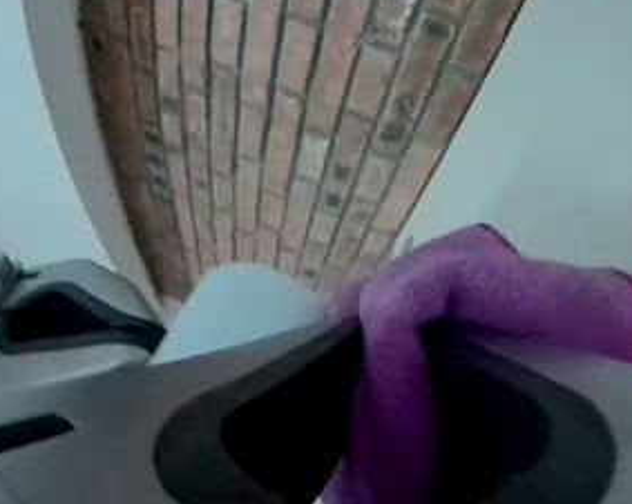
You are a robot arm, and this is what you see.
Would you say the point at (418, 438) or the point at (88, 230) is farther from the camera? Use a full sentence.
Between the point at (418, 438) and the point at (88, 230), the object deeper in the scene is the point at (88, 230).
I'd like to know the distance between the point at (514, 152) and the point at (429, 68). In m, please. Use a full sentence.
Going straight from the point at (514, 152) to the point at (429, 68) covers 0.198 m.
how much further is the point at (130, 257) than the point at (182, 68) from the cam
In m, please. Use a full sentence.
Along the optical axis, the point at (130, 257) is offset behind the point at (182, 68) by 0.511 m.
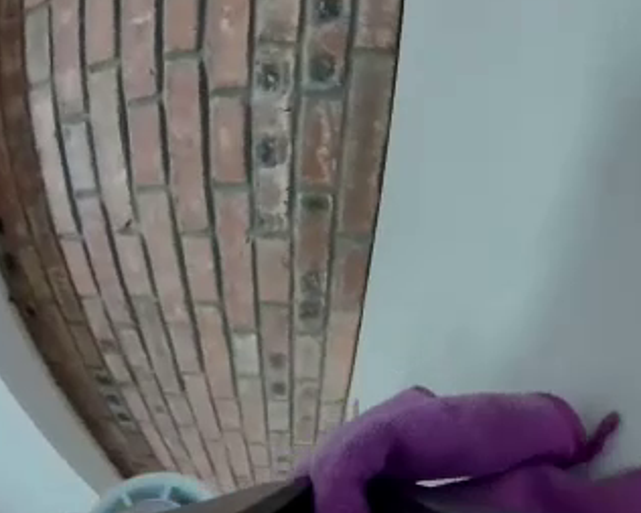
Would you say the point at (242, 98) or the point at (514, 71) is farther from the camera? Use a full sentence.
Between the point at (242, 98) and the point at (514, 71), the object deeper in the scene is the point at (242, 98).
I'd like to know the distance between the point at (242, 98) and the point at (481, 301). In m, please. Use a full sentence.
Going straight from the point at (242, 98) to the point at (481, 301) covers 0.369 m.
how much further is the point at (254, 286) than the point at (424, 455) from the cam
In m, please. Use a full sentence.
Along the optical axis, the point at (254, 286) is offset behind the point at (424, 455) by 0.410 m.
